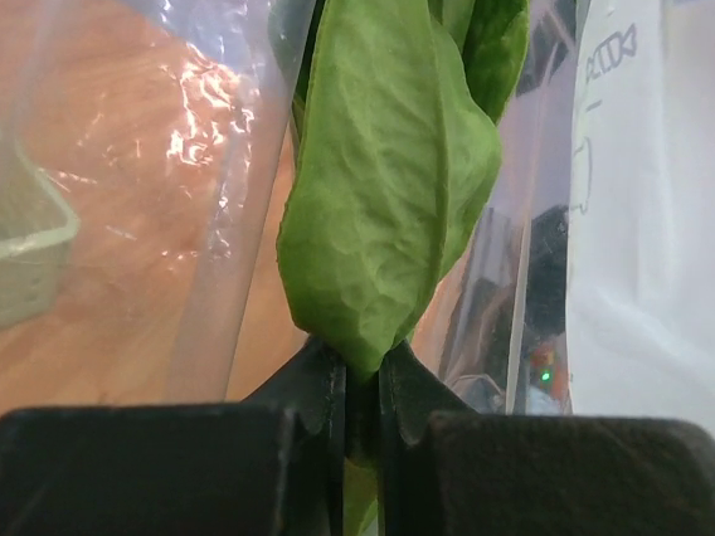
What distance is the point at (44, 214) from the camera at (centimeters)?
30.1 cm
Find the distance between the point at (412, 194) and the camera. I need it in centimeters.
11.2 cm
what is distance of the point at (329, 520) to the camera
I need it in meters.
0.064 m
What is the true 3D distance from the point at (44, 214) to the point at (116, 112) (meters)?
0.263 m
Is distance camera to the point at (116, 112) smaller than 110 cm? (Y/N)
Y
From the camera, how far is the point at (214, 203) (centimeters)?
48.8 cm
